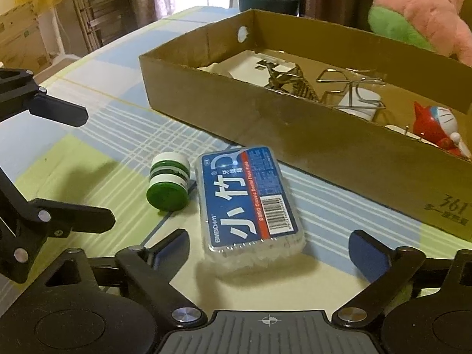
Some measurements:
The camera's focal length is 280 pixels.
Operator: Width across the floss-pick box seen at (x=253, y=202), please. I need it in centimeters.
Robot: I'd estimate 5.5 centimeters.
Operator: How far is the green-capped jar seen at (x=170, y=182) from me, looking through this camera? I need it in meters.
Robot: 0.183 meters from the camera.
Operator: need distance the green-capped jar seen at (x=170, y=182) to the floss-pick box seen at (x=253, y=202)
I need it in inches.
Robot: About 2.4 inches.
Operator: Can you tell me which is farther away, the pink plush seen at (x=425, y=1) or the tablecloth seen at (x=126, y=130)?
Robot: Farther: the pink plush
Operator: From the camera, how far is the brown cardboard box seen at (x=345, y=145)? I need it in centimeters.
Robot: The camera is 18.6 centimeters from the brown cardboard box seen at (x=345, y=145).
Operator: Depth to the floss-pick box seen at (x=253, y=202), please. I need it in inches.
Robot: Depth: 6.5 inches.
